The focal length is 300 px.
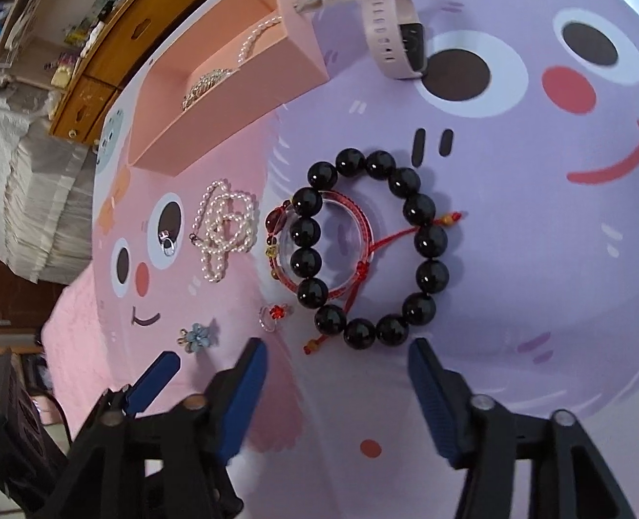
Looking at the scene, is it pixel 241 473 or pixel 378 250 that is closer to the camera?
pixel 378 250

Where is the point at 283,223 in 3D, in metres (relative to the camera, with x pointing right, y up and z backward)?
(-0.021, 0.021, -0.171)

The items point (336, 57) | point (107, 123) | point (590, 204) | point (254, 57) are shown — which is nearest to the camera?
point (590, 204)

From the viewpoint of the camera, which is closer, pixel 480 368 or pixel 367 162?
pixel 480 368

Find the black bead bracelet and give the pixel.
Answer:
(368, 249)

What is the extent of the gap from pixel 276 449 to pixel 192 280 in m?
0.138

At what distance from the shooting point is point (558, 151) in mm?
103

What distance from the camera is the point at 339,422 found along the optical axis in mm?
150

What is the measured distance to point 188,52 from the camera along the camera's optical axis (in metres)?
0.226

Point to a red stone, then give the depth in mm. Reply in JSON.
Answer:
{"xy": [274, 315], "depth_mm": 166}

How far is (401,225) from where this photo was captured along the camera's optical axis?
14.1 cm

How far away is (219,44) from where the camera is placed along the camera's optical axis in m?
0.228

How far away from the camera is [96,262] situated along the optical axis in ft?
1.130

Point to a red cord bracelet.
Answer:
(332, 241)

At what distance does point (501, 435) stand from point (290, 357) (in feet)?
0.430

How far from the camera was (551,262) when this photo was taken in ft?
0.342

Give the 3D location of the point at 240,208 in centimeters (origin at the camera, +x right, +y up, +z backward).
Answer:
(-5.4, 3.5, -19.6)

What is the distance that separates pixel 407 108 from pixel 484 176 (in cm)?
5.7

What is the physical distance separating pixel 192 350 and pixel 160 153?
15.3 cm

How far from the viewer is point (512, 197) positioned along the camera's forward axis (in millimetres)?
115

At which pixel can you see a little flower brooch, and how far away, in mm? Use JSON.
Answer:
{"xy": [197, 337], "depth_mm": 197}
